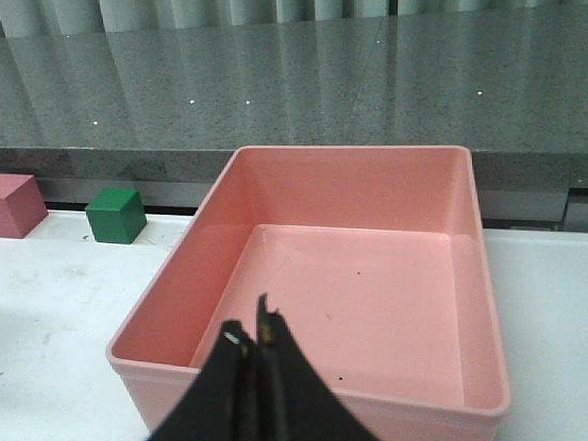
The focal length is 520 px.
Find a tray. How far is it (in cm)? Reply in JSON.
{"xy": [333, 292], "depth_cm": 51.1}
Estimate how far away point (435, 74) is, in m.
0.722
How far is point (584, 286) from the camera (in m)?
0.481
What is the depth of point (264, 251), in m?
0.580
